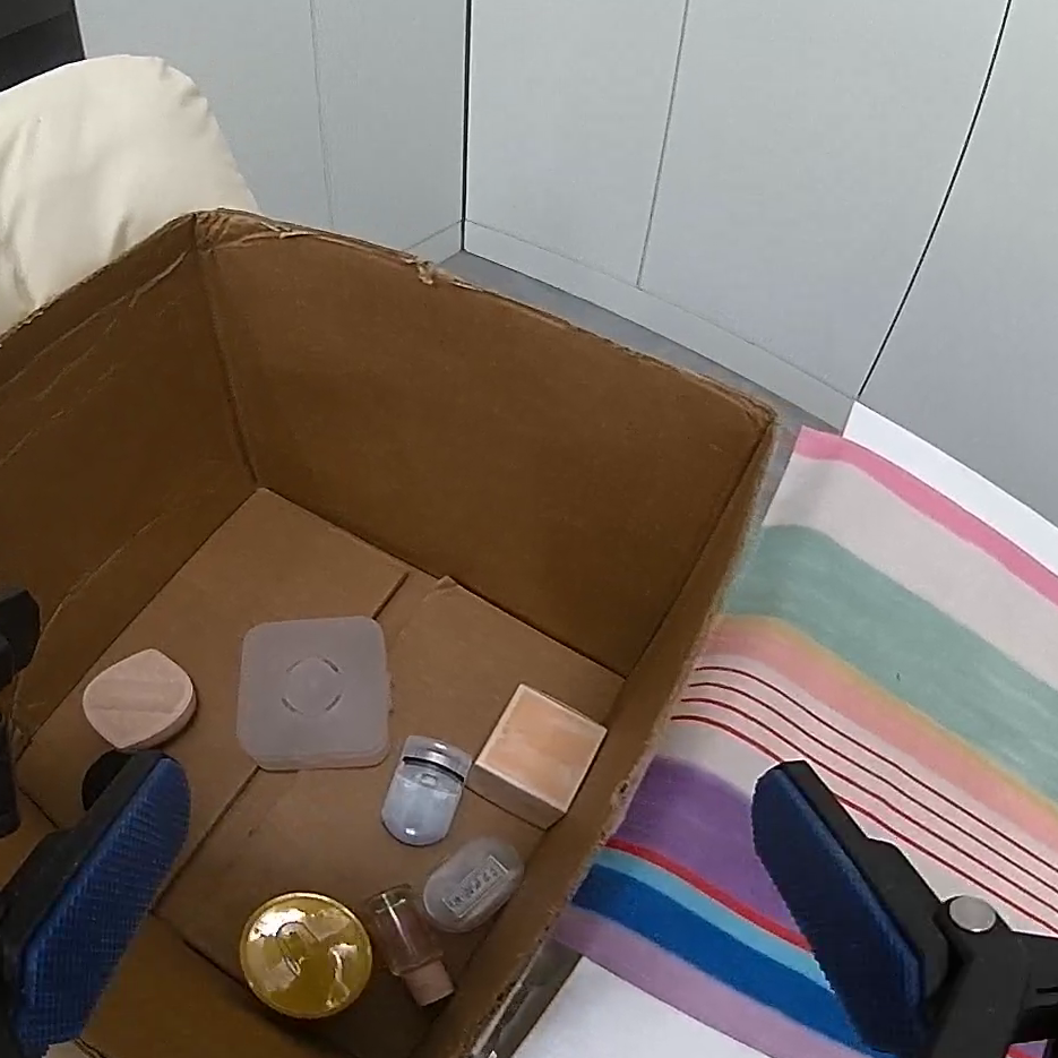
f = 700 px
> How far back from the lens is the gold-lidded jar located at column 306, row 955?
approx. 255 mm
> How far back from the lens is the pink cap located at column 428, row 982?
approx. 293 mm
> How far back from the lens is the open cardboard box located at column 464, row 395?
approx. 308 mm
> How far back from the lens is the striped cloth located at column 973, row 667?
approx. 366 mm
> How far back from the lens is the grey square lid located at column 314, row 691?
approx. 359 mm
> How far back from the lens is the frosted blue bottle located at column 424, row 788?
approx. 348 mm
